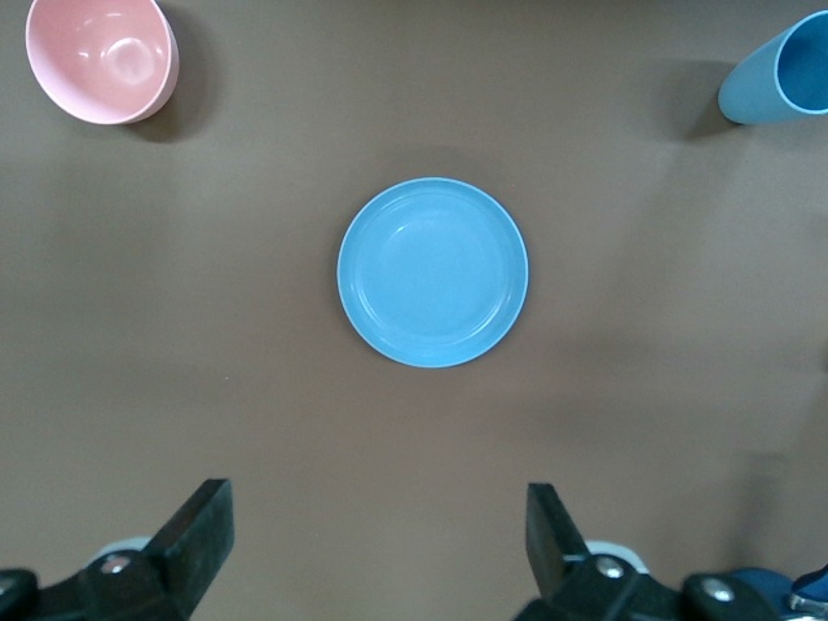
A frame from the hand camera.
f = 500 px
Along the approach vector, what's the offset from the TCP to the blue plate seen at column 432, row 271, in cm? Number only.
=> 38.4
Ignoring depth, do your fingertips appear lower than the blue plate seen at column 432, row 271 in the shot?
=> yes
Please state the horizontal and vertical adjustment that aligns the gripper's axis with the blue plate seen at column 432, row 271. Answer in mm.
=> right: 31 and up: 60
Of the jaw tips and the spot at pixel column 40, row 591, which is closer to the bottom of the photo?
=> the spot at pixel column 40, row 591
